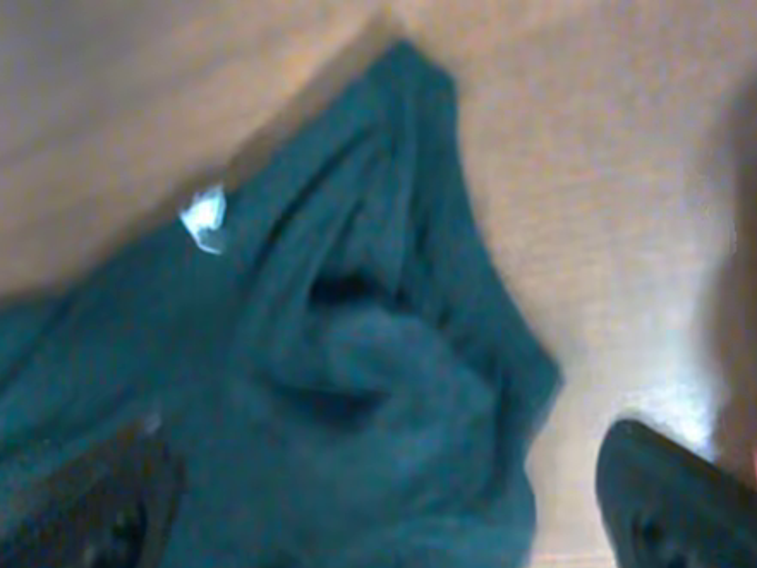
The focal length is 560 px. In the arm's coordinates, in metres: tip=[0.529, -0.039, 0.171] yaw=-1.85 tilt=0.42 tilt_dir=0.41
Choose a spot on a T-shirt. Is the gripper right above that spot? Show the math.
T-shirt: pixel (340, 368)
Where the gripper would land: (490, 341)
Offset right in the image ≈ -0.076 m
Offset up in the image ≈ -0.018 m
Image right, in the arm's axes = (cos(yaw), sin(yaw)) = (cos(-1.85), sin(-1.85)) = (-0.276, -0.961)
Image up, in the arm's axes = (-sin(yaw), cos(yaw)) = (0.961, -0.276)
Move = offset right * image right + offset up * image up = -0.076 * (-0.276, -0.961) + (-0.018) * (0.961, -0.276) = (0.004, 0.078) m
Target = tip + move = (0.529, -0.039) + (0.004, 0.078) = (0.533, 0.039) m
Distance to move = sqrt(0.004^2 + 0.078^2) = 0.078 m
Lined up (within 0.02 m)? 0.078 >= 0.02, so no
